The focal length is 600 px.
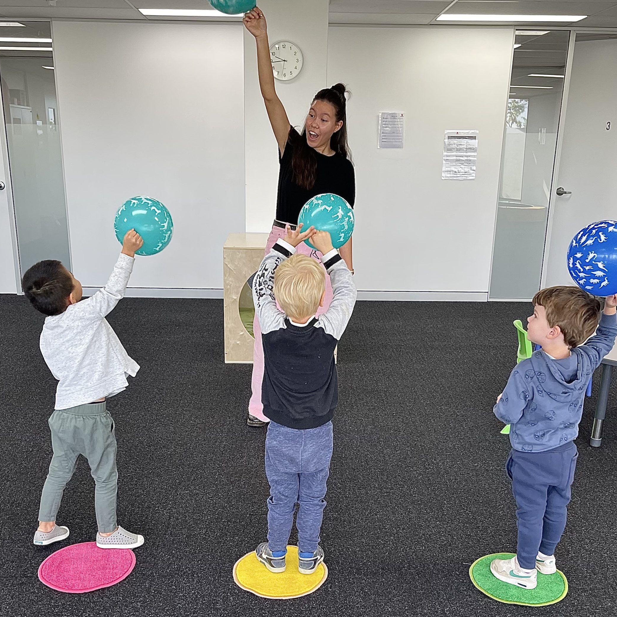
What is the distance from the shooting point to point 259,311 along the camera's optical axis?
1861 millimetres

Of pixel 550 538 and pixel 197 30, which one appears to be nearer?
pixel 550 538

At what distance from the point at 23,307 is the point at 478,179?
4.44 meters

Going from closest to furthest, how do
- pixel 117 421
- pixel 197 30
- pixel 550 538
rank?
pixel 550 538 → pixel 117 421 → pixel 197 30

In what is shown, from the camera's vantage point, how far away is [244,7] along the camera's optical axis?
275 cm

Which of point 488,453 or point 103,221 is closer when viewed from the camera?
point 488,453

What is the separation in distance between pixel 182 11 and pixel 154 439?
3703 millimetres

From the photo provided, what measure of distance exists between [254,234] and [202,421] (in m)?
1.59

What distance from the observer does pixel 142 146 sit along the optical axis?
5637mm

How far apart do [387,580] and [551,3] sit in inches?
173

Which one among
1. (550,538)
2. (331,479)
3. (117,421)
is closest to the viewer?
(550,538)

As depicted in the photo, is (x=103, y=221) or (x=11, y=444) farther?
(x=103, y=221)

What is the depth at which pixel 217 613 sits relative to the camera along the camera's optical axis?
1.94 metres

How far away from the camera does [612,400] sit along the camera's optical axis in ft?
12.2

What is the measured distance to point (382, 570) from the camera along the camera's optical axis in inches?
85.6

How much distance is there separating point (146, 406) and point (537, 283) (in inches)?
168

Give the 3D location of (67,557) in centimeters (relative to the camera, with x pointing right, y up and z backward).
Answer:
(-87, -90, -217)

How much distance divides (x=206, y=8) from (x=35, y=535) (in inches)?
167

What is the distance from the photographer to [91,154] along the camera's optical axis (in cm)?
564

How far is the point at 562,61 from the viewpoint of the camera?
5.63 metres

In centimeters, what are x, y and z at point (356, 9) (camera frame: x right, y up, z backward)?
(39, 242, -486)

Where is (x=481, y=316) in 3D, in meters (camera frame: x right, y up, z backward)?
(1.59, -0.08, -5.57)

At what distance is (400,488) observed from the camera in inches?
107
